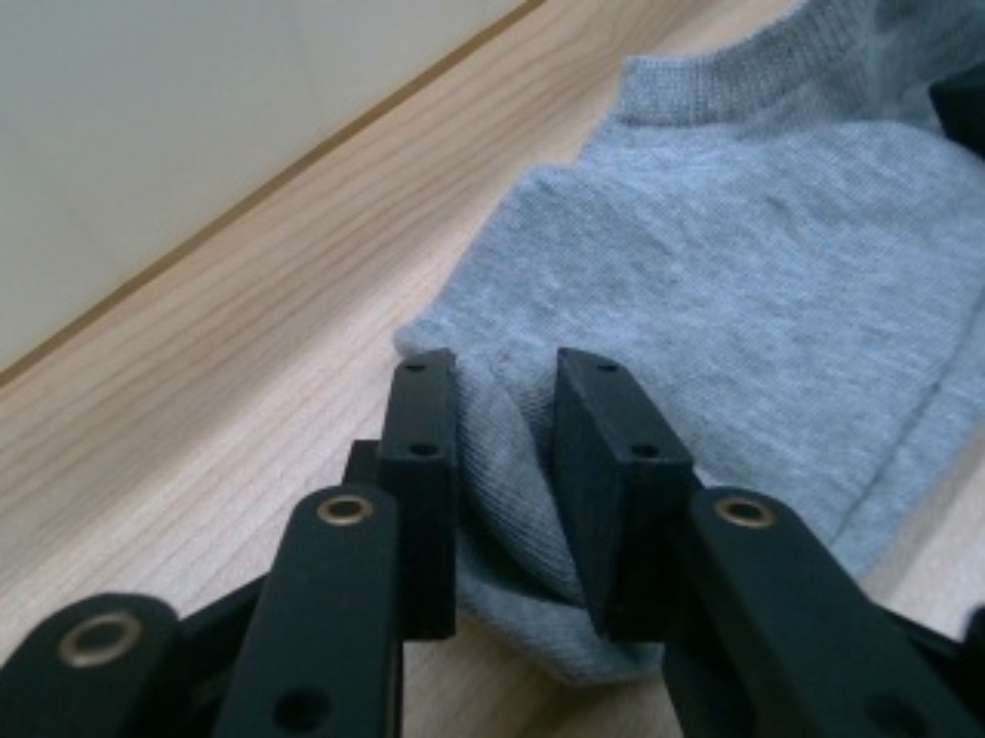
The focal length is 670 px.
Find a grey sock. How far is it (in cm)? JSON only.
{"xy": [774, 247], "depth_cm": 11.4}
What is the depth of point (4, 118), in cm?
10.6
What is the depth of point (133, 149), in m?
0.12
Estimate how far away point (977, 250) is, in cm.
11.0
